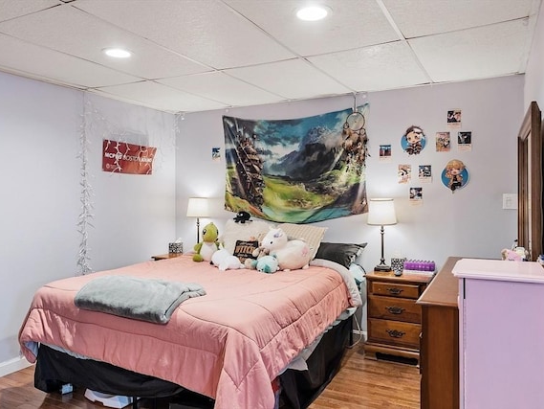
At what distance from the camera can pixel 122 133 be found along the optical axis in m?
4.34

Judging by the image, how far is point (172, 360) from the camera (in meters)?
2.27

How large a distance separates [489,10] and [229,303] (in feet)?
6.53

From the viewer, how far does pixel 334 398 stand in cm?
290

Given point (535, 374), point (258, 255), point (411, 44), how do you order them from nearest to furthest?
point (535, 374) < point (411, 44) < point (258, 255)

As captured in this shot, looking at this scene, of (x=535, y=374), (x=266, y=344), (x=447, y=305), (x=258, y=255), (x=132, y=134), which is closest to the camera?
(x=535, y=374)

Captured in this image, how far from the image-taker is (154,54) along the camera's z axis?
112 inches

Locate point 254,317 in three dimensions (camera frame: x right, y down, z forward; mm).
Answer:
(-89, 578, 2305)

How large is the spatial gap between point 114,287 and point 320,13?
6.07ft

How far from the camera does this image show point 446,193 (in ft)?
12.3

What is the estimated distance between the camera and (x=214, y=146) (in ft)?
15.7

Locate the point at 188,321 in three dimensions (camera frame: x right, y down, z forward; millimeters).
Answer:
(-424, 594, 2286)

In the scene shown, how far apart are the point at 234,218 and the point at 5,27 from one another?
2.42 m

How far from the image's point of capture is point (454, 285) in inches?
93.5

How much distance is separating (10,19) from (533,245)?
108 inches

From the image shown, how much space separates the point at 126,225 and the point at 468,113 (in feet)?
10.6

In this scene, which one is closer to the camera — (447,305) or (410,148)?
(447,305)

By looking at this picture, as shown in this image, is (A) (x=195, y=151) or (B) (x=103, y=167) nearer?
(B) (x=103, y=167)

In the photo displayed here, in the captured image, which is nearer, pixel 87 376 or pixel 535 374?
pixel 535 374

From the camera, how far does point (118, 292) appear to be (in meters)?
2.51

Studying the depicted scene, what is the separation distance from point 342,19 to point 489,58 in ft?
4.38

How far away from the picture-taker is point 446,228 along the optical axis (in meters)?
3.76

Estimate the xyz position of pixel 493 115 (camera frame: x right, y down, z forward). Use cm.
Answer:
(175, -70, 359)
